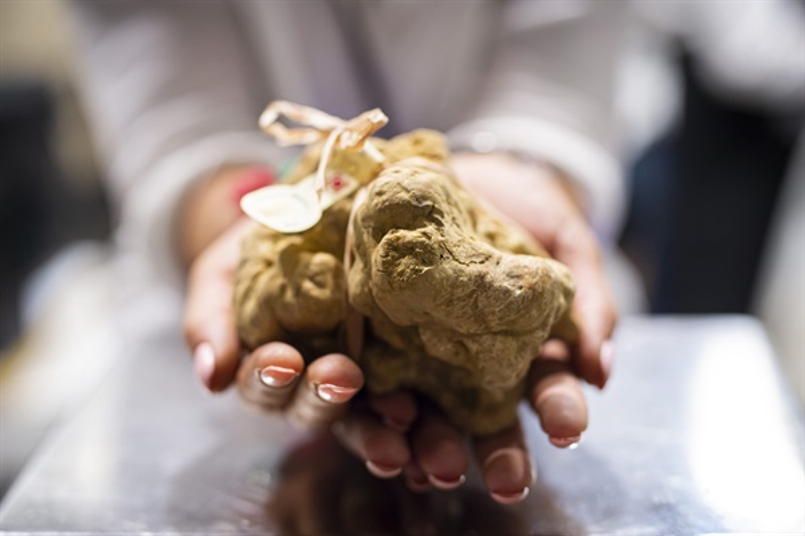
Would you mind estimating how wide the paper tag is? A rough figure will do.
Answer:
2 centimeters.
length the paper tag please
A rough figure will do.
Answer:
5 centimeters.
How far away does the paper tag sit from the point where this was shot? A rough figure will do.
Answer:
49 centimeters.
